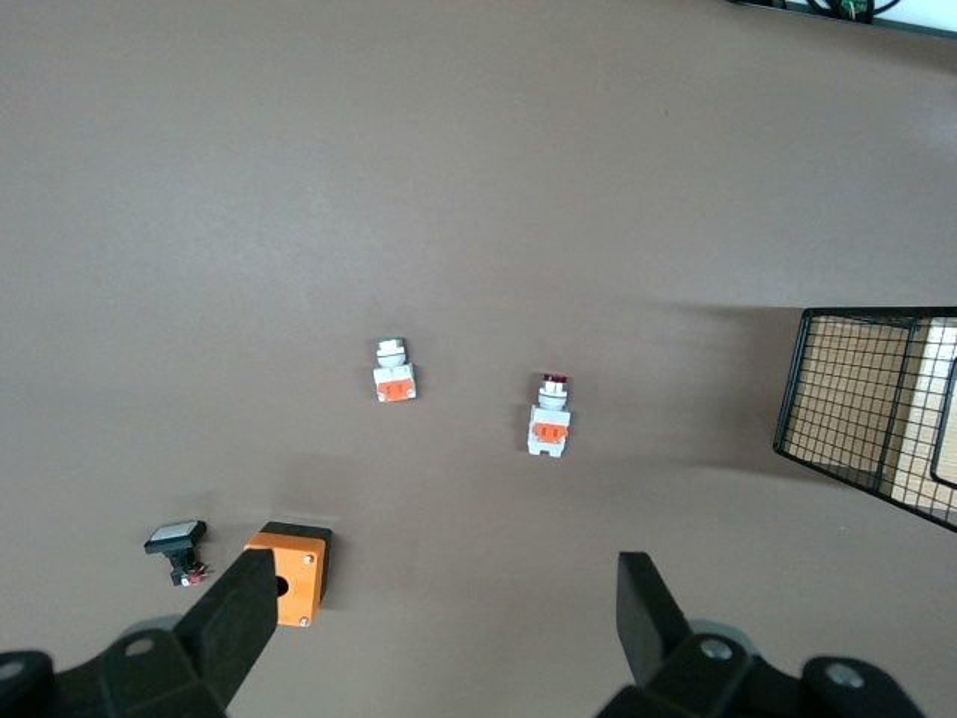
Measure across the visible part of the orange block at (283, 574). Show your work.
Real span ≈ 9.6 cm
Edges: (278, 622), (290, 524)
Apparent span = √((290 - 278)² + (622 - 524)²) = 99 px
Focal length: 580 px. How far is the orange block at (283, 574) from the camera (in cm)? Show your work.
Depth = focal length · real span / apparent span = 580 · 9.6 / 99 = 56.2 cm
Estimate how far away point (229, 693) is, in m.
0.12
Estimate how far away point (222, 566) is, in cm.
61.9
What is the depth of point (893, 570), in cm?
64.0
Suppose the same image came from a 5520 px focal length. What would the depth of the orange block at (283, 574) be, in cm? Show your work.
Depth = focal length · real span / apparent span = 5520 · 9.6 / 99 = 535.3 cm
